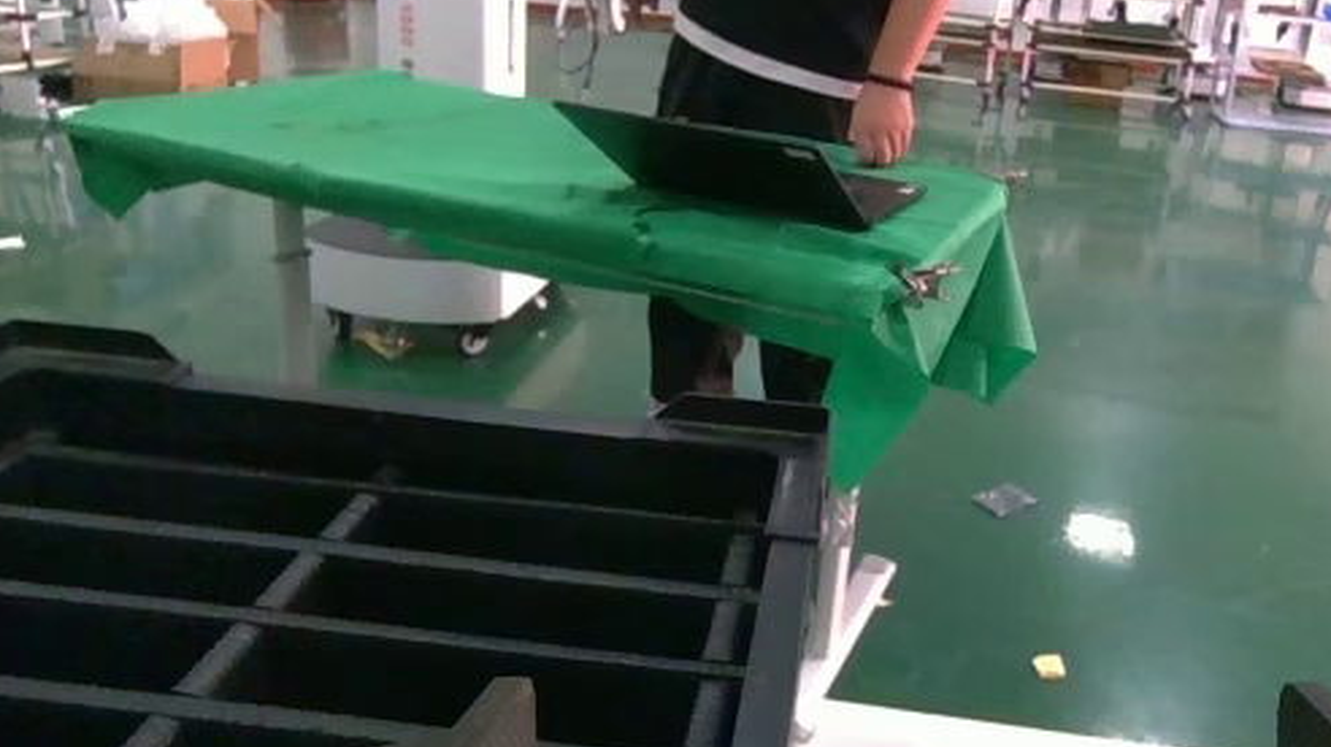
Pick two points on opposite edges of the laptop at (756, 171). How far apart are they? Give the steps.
Actual size: about 39.4 cm
Opposite edges: (585, 137), (911, 202)
Apparent size = sqrt((911 - 585)^2 + (202 - 137)^2) = 332 px
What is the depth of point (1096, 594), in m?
1.787
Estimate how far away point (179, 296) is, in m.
2.625
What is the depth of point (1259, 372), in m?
2.788
